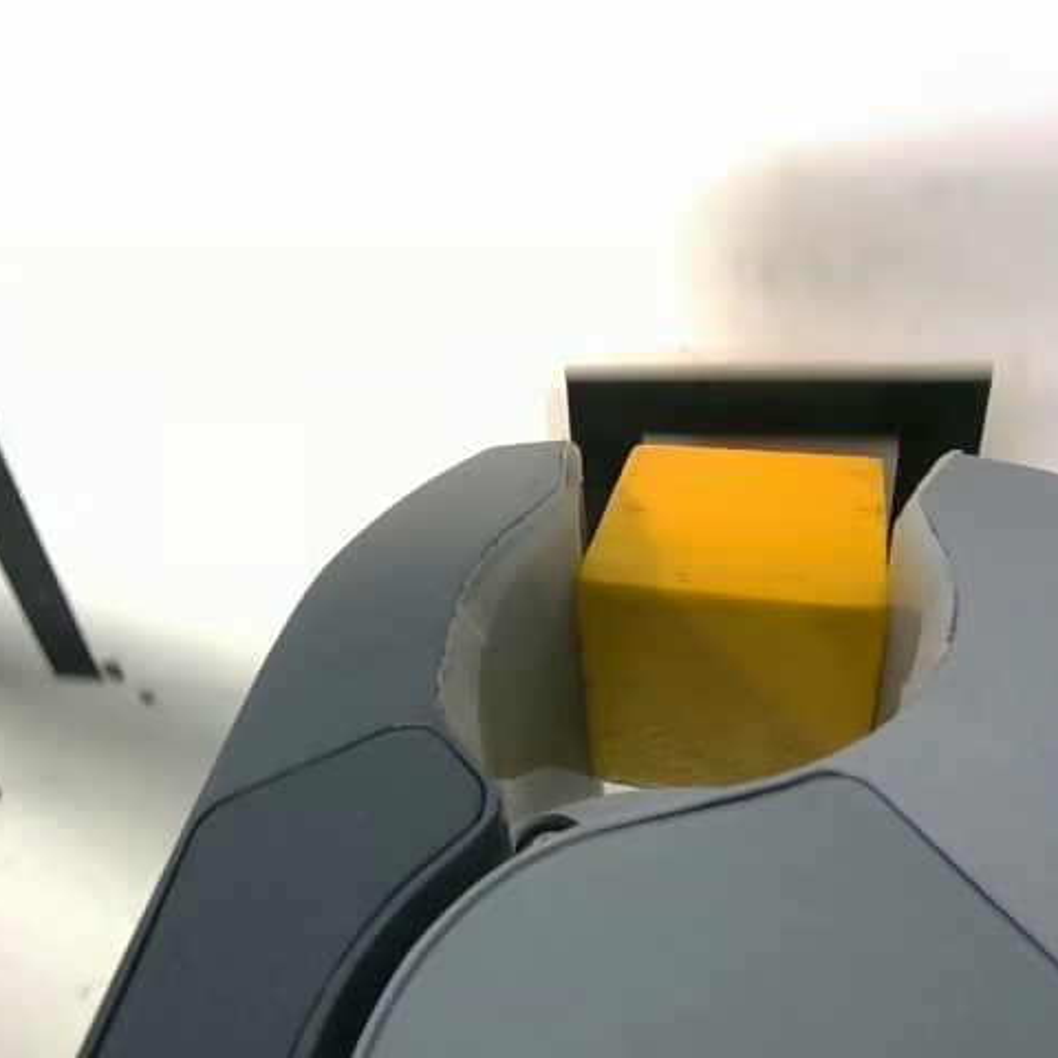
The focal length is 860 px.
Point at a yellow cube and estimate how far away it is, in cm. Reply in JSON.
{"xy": [730, 600], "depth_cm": 10.6}
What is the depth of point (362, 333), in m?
0.213
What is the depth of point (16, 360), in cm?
23.4
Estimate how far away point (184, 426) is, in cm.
23.6
